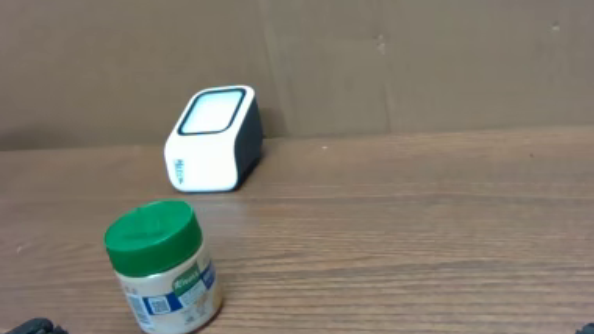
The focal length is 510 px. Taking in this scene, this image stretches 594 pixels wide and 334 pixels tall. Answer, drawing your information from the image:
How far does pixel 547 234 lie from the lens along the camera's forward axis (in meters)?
0.394

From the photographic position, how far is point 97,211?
0.615m

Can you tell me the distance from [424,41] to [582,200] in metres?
0.252

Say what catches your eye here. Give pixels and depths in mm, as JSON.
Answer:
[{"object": "cardboard wall", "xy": [460, 8], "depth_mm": 544}]

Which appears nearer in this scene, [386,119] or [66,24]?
[386,119]

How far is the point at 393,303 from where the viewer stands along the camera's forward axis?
36.5 cm

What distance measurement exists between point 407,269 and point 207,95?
35.9 cm

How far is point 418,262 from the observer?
0.400 meters

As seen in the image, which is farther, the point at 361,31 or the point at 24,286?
the point at 361,31

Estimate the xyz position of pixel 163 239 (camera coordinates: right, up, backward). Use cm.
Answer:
(-9.0, -4.9, -35.2)

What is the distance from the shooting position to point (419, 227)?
444 mm

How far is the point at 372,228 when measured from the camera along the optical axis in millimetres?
458

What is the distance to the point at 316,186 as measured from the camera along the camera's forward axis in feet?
1.818

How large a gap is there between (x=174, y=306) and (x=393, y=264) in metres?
0.170

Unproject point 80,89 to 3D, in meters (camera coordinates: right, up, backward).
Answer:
(-0.342, 0.123, -0.827)

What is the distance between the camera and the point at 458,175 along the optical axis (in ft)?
1.670

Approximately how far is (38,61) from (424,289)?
0.732 metres

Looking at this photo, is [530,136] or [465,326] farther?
[530,136]
